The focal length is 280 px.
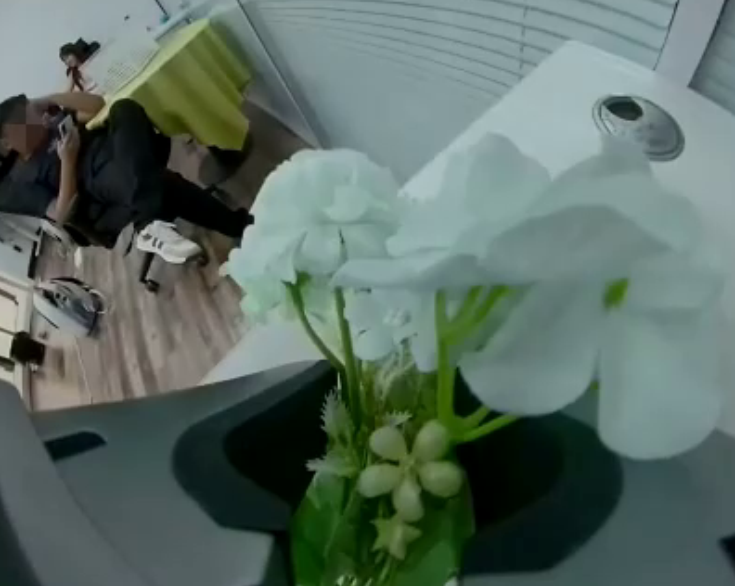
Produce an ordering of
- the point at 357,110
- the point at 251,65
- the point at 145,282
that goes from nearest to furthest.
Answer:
the point at 357,110, the point at 251,65, the point at 145,282

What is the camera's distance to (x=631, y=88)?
0.395 feet

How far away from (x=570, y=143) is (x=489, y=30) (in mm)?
239

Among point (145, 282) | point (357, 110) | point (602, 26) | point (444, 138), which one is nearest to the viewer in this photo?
point (602, 26)

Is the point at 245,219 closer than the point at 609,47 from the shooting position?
No

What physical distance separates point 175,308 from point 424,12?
5.052ft

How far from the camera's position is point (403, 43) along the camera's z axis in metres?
0.337

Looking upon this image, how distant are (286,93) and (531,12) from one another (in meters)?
1.118

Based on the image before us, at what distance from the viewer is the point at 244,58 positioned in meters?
0.996

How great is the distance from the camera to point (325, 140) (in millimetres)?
1114

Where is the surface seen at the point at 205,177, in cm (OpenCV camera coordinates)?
(-103.3, -67.4, 154.0)

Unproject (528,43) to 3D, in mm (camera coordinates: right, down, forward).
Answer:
(176, -270, 201)

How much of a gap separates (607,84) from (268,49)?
1071mm

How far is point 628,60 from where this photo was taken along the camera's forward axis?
0.130 metres

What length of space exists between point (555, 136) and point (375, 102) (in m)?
0.568

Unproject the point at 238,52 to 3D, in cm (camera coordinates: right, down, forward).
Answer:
(-66.4, -110.2, 98.3)

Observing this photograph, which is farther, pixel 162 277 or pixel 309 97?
pixel 162 277

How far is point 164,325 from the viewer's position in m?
1.296

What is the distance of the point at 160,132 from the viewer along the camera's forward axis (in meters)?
0.938

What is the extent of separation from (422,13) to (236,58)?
1.303 metres

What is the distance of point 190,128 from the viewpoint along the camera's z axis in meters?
0.985

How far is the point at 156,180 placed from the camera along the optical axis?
79.7cm

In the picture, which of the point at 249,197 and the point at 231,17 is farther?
the point at 249,197
